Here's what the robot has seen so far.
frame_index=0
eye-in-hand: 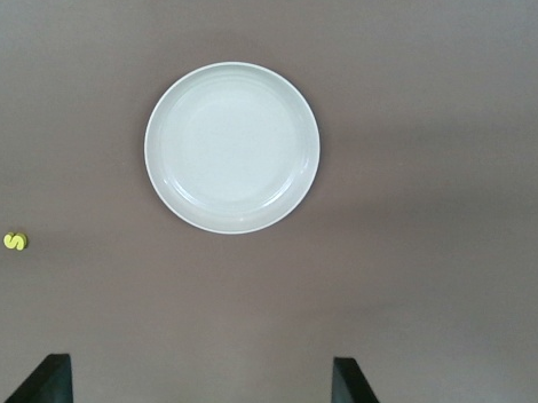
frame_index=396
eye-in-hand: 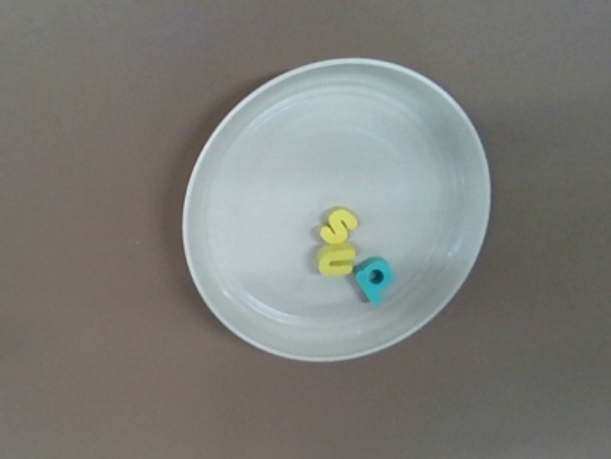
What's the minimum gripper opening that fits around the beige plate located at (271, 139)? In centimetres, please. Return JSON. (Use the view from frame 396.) {"estimate_cm": 19.9}
